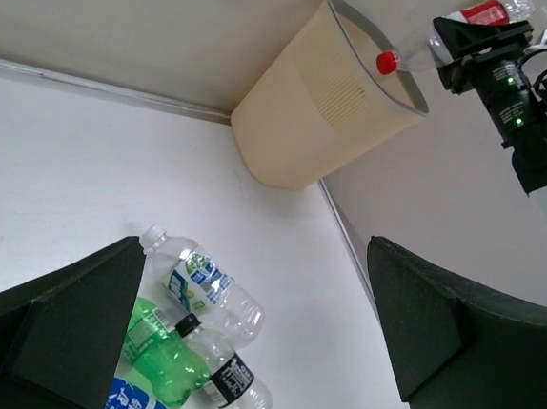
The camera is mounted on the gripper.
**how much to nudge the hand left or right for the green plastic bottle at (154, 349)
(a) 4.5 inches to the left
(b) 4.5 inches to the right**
a

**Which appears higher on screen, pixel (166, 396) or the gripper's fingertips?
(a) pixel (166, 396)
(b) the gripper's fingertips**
b

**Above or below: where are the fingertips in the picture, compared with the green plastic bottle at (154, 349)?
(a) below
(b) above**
b

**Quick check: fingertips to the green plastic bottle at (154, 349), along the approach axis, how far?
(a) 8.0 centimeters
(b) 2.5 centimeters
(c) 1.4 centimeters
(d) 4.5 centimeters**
d

